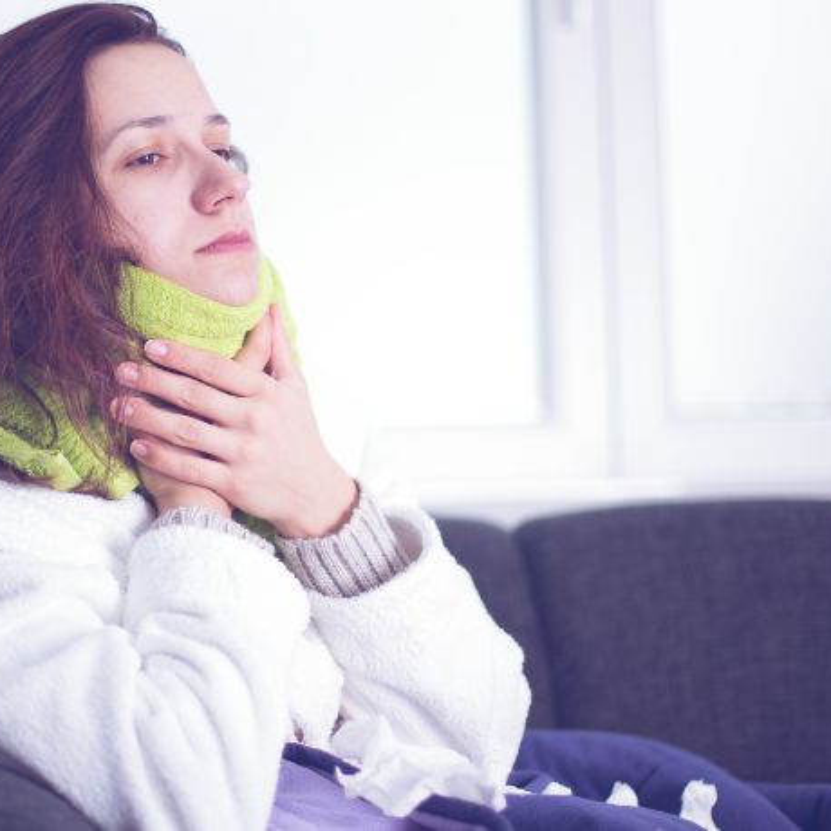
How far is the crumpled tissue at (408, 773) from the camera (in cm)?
93.5
